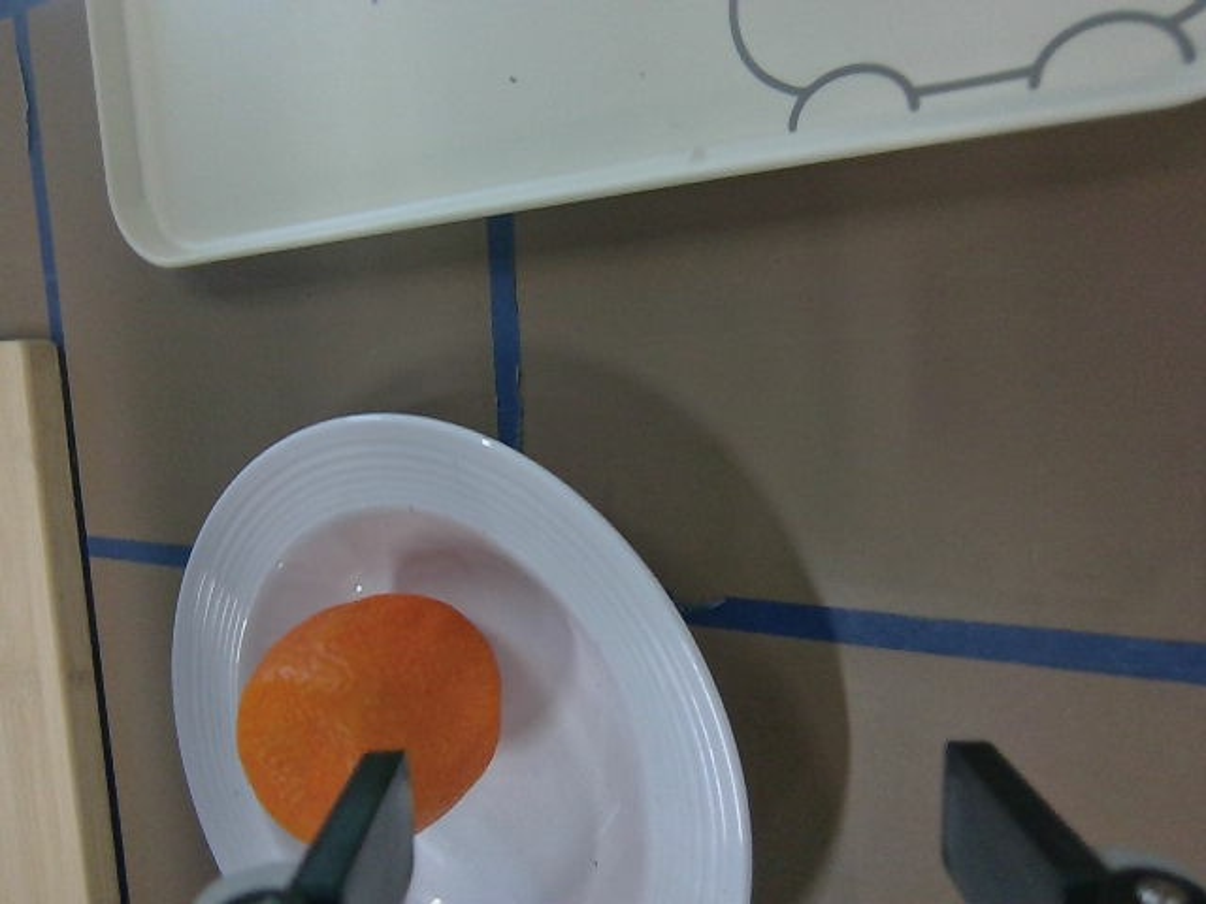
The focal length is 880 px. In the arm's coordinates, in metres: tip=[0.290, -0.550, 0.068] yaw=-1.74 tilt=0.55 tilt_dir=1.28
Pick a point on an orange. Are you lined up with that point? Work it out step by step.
Orange: pixel (391, 669)
Where the gripper would land: (814, 656)
Error right in the image ~ -0.094 m
Error up in the image ~ -0.001 m
Image right, in the arm's axes = (cos(yaw), sin(yaw)) = (cos(-1.74), sin(-1.74)) = (-0.168, -0.986)
Image up, in the arm's axes = (-sin(yaw), cos(yaw)) = (0.986, -0.168)
Move = error right * image right + error up * image up = -0.094 * (-0.168, -0.986) + (-0.001) * (0.986, -0.168) = (0.015, 0.093) m
New position = tip + move = (0.290, -0.550) + (0.015, 0.093) = (0.305, -0.457) m
Length of the move = sqrt(0.015**2 + 0.093**2) = 0.094 m
Lined up (within 0.02 m)? 0.094 >= 0.02, so no
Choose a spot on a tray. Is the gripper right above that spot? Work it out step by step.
Tray: pixel (270, 123)
Where the gripper would land: (814, 656)
Error right in the image ~ -0.187 m
Error up in the image ~ 0.169 m
Image right, in the arm's axes = (cos(yaw), sin(yaw)) = (cos(-1.74), sin(-1.74)) = (-0.168, -0.986)
Image up, in the arm's axes = (-sin(yaw), cos(yaw)) = (0.986, -0.168)
Move = error right * image right + error up * image up = -0.187 * (-0.168, -0.986) + 0.169 * (0.986, -0.168) = (0.198, 0.156) m
New position = tip + move = (0.290, -0.550) + (0.198, 0.156) = (0.488, -0.394) m
Length of the move = sqrt(0.198**2 + 0.156**2) = 0.252 m
Lined up (within 0.02 m)? 0.252 >= 0.02, so no
